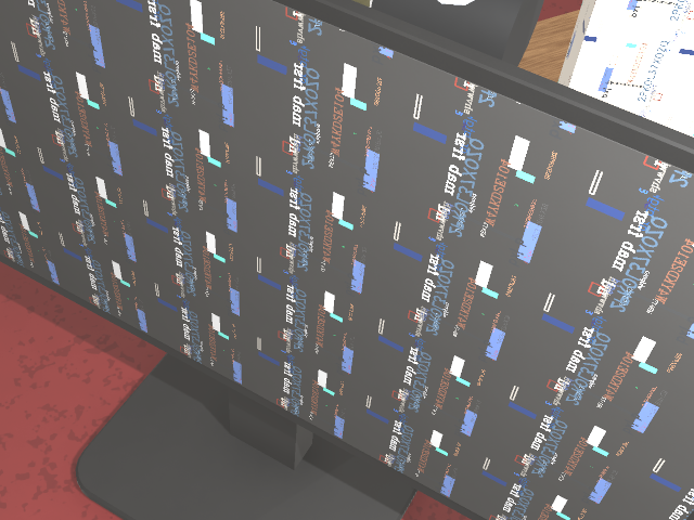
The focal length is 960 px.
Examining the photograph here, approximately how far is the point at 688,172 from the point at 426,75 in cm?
10.1

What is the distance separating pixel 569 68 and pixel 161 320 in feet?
1.451

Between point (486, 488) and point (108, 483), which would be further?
point (108, 483)

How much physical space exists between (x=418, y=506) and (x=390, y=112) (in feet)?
1.268

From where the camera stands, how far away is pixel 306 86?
400 millimetres

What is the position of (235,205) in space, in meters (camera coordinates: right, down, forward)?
(-0.056, -0.028, 0.485)

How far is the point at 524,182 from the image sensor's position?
0.374 meters

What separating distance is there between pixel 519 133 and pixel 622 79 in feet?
1.664

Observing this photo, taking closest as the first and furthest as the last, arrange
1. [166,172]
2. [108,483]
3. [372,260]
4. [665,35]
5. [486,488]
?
[372,260], [166,172], [486,488], [108,483], [665,35]

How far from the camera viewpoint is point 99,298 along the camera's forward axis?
63.8 cm

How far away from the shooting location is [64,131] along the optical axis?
1.708 ft

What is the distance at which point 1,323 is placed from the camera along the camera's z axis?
76.4 cm

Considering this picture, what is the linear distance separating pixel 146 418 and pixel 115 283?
0.458 feet

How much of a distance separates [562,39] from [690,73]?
10.15 inches

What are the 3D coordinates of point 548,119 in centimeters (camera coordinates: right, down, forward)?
(7.3, -5.1, 34.7)

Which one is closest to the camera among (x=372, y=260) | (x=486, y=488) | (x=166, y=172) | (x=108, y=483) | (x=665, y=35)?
(x=372, y=260)

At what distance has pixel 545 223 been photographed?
38.3 cm

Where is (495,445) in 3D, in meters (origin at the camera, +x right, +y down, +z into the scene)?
(0.079, 0.099, 0.512)

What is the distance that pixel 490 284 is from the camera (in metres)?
0.425

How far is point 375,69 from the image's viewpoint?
37.4 centimetres

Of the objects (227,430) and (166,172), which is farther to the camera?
(227,430)

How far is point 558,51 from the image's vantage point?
3.390ft
